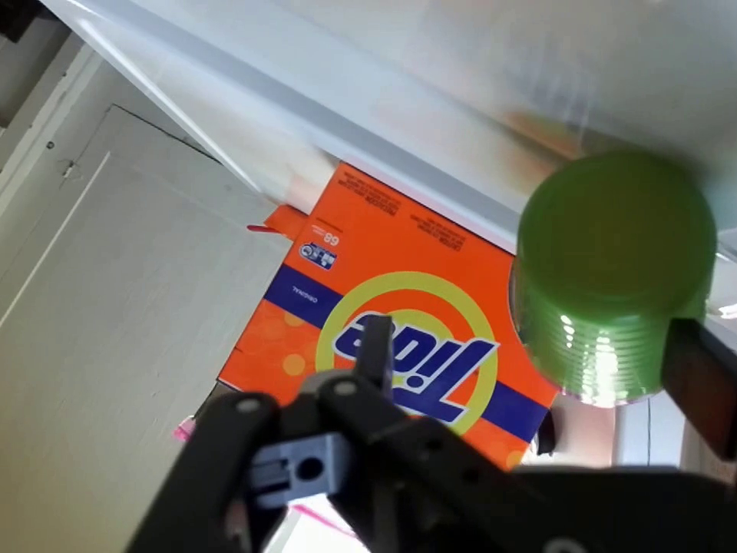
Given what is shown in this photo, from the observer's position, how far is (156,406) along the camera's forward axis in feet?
4.580

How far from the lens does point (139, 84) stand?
61.4cm

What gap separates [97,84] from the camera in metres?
1.409

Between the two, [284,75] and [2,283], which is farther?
[2,283]

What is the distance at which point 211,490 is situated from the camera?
0.295 feet

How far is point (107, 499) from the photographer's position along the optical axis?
139.4cm

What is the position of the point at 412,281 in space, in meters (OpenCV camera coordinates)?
(0.033, 0.004, 0.409)

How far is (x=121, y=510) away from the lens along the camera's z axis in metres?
1.394

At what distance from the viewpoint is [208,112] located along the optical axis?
0.548 metres

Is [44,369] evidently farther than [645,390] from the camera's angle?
Yes

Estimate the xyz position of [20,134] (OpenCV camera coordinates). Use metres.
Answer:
(-0.783, -0.323, 1.359)

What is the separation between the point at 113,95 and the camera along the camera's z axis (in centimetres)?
141.1

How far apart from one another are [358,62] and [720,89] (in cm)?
14.3

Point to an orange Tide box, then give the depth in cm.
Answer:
(387, 246), 41.1 cm

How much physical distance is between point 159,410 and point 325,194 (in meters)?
1.149

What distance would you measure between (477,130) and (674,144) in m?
0.088

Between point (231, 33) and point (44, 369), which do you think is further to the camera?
point (44, 369)
